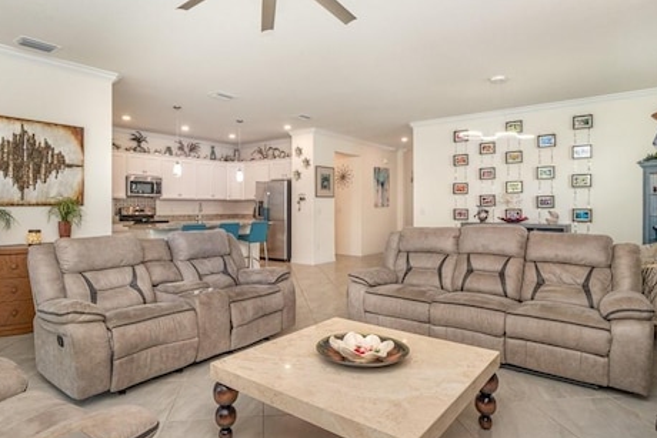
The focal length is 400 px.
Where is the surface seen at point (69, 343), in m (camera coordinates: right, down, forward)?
(-1.52, 0.72, 2.27)

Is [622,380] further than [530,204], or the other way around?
[530,204]

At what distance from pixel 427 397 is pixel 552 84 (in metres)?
4.83

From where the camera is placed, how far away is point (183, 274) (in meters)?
3.43

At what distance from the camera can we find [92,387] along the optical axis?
2.31 meters

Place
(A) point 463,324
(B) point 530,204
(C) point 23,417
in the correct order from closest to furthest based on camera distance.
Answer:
1. (C) point 23,417
2. (A) point 463,324
3. (B) point 530,204

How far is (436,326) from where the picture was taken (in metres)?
3.25

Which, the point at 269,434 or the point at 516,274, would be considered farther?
the point at 516,274

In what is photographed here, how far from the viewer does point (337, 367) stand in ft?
6.31

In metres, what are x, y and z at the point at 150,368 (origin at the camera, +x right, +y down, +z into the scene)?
(-1.17, 0.98, 2.57)

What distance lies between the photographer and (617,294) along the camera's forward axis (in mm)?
2829

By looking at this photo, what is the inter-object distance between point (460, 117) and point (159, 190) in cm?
560

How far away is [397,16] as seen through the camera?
10.3 feet

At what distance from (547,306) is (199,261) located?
9.33 feet

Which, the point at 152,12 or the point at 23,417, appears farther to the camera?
the point at 152,12

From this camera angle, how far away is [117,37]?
3.43 metres

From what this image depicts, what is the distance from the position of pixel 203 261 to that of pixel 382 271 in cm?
169

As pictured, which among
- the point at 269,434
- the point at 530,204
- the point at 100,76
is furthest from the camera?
the point at 530,204

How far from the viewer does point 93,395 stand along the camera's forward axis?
2410mm

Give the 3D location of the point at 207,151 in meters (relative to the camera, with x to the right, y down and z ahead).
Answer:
(-2.75, -1.53, 8.84)

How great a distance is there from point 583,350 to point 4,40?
17.2 ft

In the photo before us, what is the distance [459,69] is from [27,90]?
177 inches

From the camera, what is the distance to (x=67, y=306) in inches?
92.7
